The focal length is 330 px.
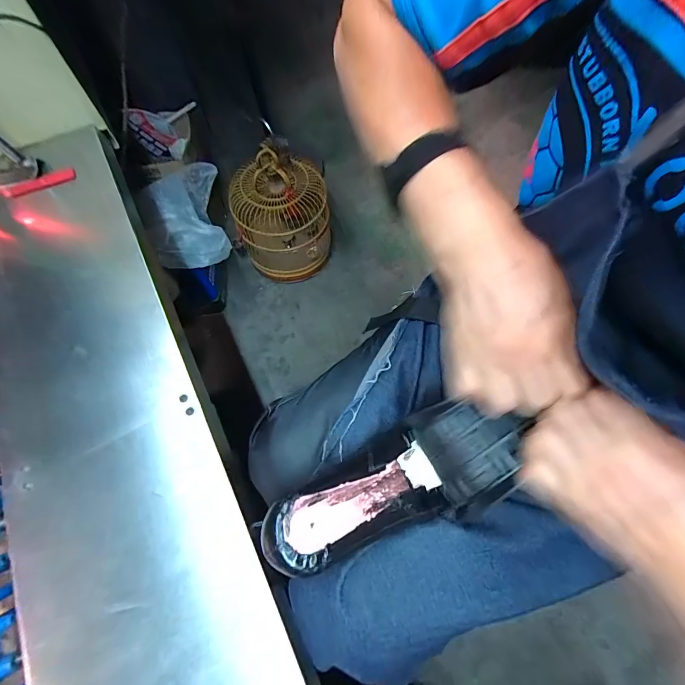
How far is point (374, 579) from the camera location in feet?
0.987

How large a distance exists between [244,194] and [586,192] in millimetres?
1114

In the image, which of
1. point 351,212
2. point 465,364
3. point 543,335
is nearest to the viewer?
point 543,335

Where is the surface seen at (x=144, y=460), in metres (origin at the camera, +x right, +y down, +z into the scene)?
(-0.233, 0.139, 0.393)

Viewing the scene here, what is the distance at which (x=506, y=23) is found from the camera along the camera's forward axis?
0.629 feet

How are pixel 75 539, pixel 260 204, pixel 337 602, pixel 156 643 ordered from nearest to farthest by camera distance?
pixel 337 602 → pixel 156 643 → pixel 75 539 → pixel 260 204

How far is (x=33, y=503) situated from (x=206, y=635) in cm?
24.5

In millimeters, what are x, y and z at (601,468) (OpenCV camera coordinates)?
(159, 78, 205)

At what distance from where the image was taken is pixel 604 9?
0.148 m

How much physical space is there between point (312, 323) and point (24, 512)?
40.66 inches

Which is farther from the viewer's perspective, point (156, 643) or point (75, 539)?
point (75, 539)

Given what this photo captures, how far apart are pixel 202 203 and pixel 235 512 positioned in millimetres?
1012

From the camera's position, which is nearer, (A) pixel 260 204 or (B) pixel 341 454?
(B) pixel 341 454

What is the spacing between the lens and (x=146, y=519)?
37.0cm

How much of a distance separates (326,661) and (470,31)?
0.511 m

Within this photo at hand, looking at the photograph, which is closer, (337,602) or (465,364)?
(465,364)

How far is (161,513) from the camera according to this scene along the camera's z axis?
371mm

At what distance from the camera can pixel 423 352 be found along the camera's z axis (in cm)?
39.4

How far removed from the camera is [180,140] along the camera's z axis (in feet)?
4.251

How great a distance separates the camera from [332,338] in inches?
51.10

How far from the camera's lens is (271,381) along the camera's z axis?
45.84 inches

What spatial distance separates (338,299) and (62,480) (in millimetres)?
1101

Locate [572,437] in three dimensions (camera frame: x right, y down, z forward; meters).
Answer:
(0.150, 0.062, 0.218)
